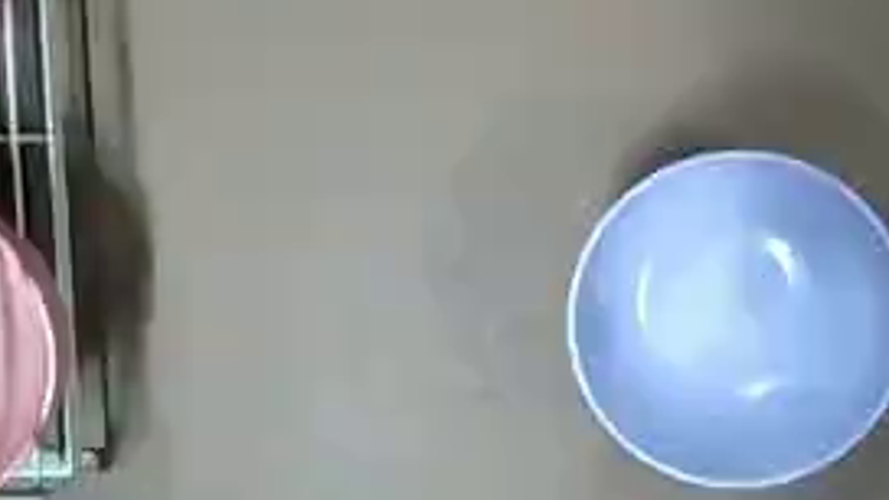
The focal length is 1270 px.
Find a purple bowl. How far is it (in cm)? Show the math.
Location: (737, 321)
Opposite edges: (740, 151), (740, 488)
Size in pixels = 488 − 151 = 337 px
Real size ≈ 13.6 cm
Distance from the camera = focal length × real size ÷ size in pixels = 1270 × 13.6 ÷ 337 = 51.3 cm
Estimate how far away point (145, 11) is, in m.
0.55
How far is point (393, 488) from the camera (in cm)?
56.9
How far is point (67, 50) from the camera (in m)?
0.55
